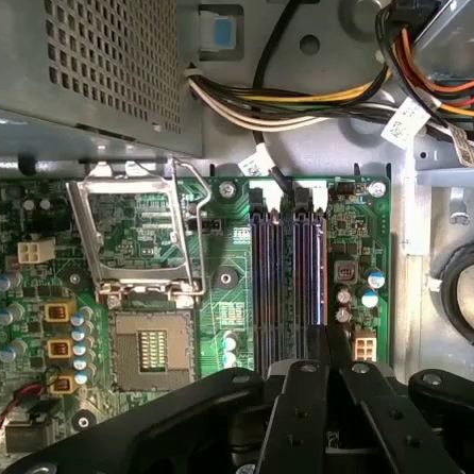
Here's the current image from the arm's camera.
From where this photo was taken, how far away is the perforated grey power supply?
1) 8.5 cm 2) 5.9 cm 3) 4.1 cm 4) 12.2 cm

1) 8.5 cm

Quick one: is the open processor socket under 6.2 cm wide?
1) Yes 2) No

1) Yes

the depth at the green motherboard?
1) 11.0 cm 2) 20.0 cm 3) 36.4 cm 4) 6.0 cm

2) 20.0 cm

